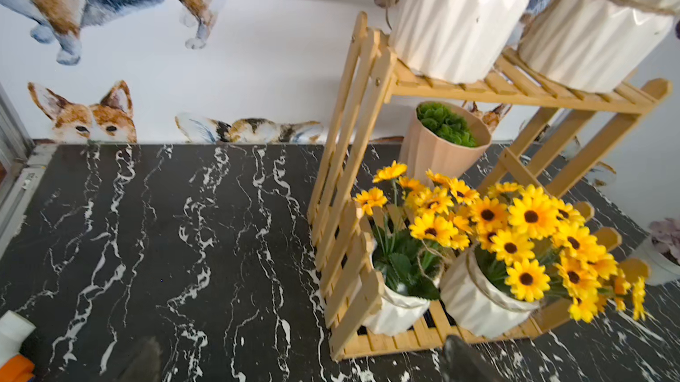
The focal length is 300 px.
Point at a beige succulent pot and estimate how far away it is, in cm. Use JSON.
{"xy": [427, 151], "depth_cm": 50.4}
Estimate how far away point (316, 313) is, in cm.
38.5
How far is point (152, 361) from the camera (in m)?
0.087
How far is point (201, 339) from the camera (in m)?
0.345
